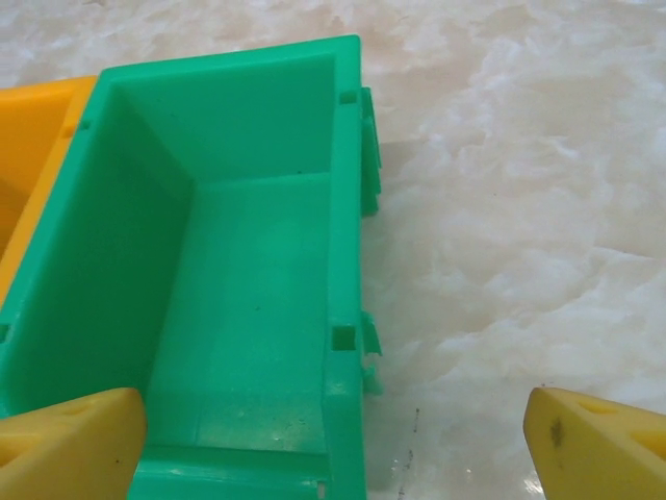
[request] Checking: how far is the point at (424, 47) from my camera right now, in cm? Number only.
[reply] 26.3
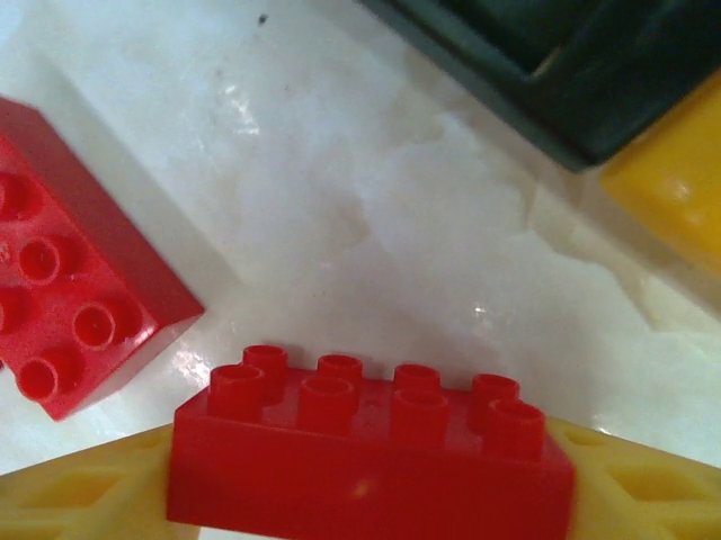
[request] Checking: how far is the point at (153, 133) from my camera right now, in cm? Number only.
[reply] 10.1
